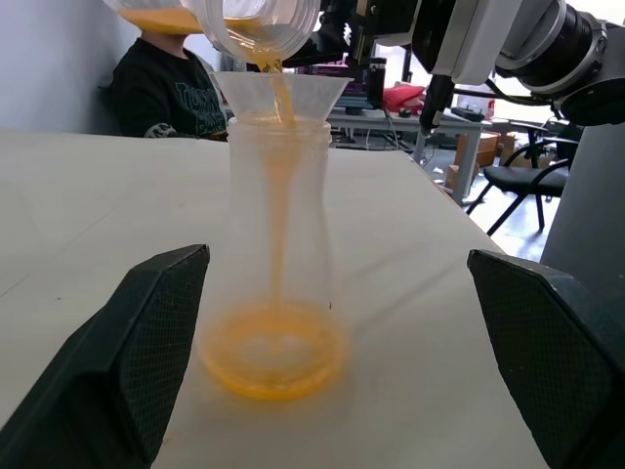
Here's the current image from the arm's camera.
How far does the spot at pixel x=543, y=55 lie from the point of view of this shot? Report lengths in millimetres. 257 mm, roughly.
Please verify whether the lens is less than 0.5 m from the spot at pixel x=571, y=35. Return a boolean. True
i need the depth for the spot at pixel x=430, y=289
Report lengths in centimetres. Its depth is about 30.5 cm.
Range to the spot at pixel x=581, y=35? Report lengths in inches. Looks like 10.1 in.
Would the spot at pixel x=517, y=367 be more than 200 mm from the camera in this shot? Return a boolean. False
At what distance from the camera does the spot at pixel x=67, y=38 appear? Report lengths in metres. Maybe 0.827 m.
